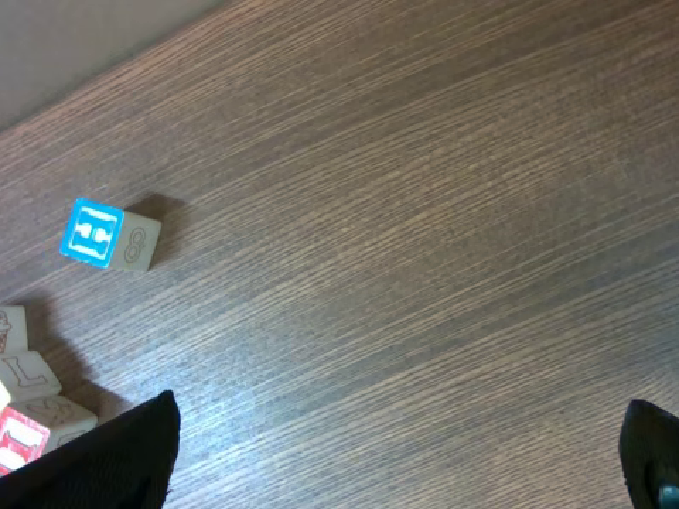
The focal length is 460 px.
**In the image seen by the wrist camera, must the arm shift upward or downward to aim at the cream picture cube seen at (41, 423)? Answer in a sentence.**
To face the cream picture cube seen at (41, 423) head-on, the arm should shift in its camera frame down.

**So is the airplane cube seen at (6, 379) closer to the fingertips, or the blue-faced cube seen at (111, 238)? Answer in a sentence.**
Considering the airplane cube seen at (6, 379) and the blue-faced cube seen at (111, 238), the one nearest the gripper tips turns out to be the blue-faced cube.

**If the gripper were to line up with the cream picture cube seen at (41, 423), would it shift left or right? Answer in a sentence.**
Relative to my fingers, the cream picture cube seen at (41, 423) is on my left.

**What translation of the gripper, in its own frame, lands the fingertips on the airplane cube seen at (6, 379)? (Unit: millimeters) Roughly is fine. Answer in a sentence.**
The fingertips will meet the airplane cube seen at (6, 379) after a gripper-frame move of 201 millimetres left, 83 millimetres down and 110 millimetres forward.

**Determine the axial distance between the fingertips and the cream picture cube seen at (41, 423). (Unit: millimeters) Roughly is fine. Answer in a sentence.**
Moving straight along its axis, the tool tip reaches the level of the cream picture cube seen at (41, 423) after 96 millimetres.

